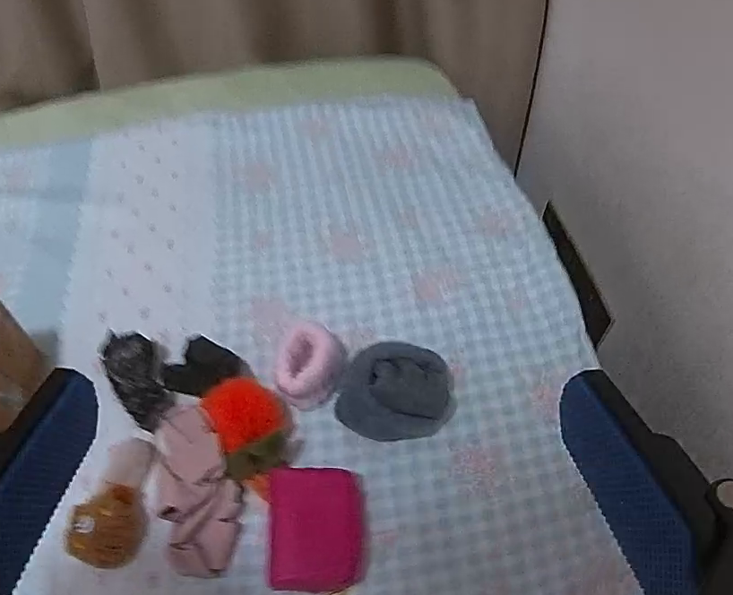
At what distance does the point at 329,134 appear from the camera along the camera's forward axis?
2.141ft

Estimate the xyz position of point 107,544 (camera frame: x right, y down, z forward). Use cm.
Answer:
(-19.1, 19.6, 35.8)

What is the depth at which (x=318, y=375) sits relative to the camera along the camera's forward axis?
0.43 metres

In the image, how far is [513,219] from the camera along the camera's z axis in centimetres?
57.4

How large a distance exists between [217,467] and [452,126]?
49.2 centimetres

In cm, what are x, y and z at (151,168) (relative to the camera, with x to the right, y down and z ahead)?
(-25.9, -15.1, 61.7)

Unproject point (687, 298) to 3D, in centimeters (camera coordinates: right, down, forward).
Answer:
(35.1, 1.3, 53.0)

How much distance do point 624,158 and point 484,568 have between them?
48.3 cm

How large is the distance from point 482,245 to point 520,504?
0.864ft

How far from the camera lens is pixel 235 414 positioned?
0.40 metres

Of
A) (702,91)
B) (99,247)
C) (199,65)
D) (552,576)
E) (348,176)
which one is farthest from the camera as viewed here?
(199,65)

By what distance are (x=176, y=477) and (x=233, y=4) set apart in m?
0.64

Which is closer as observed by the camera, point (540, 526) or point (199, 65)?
point (540, 526)

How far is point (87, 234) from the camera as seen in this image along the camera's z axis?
0.56 meters

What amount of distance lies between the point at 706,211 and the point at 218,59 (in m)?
0.71

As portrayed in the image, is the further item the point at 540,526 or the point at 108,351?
the point at 108,351

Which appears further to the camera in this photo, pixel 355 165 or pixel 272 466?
pixel 355 165

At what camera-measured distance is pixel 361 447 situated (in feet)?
1.43

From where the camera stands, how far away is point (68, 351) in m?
0.48

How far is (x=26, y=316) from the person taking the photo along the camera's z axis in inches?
19.48

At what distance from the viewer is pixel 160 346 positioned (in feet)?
1.60

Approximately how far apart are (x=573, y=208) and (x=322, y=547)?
0.60 metres

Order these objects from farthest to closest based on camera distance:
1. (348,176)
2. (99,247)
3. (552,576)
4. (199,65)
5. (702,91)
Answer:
1. (199,65)
2. (348,176)
3. (99,247)
4. (702,91)
5. (552,576)
